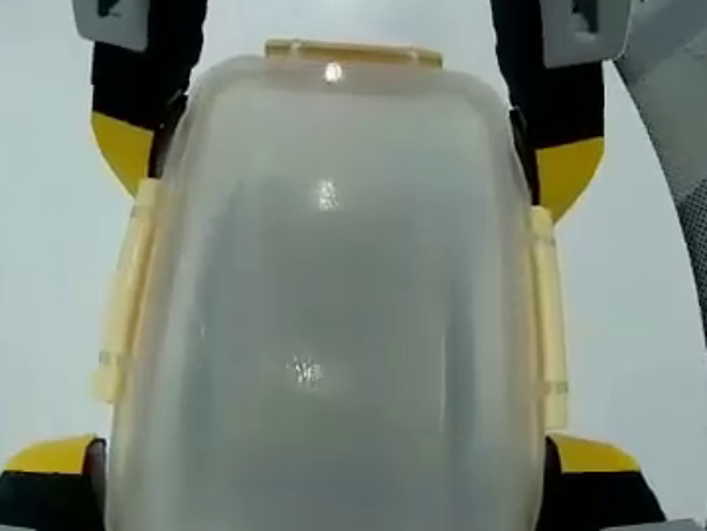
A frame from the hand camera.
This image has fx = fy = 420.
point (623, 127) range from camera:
224 mm
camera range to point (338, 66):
144 mm
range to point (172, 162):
118 mm
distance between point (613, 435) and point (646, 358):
44 mm
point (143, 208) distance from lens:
111 mm
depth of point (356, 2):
249 mm
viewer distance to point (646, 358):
171 mm
